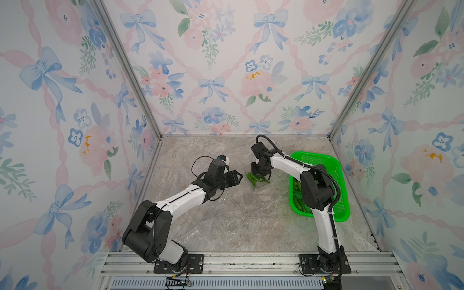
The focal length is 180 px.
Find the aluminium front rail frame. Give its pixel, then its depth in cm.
(217, 266), 76.4 cm
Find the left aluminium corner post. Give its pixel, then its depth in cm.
(109, 19), 74.0 cm
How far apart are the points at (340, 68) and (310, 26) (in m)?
0.272
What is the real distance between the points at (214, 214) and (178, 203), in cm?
40.7
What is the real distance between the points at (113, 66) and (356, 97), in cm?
123.2
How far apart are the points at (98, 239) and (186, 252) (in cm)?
37.0
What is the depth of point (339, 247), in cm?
65.5
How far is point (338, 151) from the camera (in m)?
1.190
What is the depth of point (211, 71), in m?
0.928
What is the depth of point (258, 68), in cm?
91.8
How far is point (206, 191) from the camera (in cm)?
62.7
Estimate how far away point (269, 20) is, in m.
0.767
